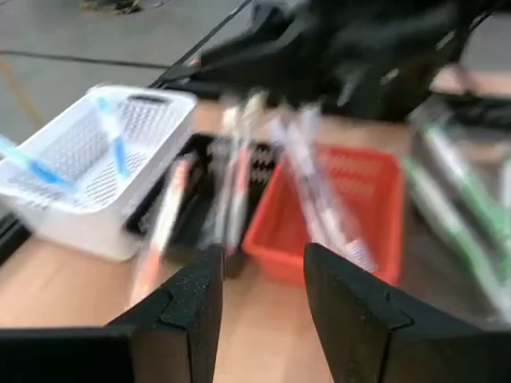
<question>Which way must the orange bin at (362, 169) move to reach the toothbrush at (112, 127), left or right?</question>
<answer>left</answer>
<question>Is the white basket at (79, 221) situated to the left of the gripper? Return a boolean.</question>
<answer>true</answer>
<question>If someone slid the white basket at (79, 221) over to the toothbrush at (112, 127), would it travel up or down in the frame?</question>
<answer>up</answer>
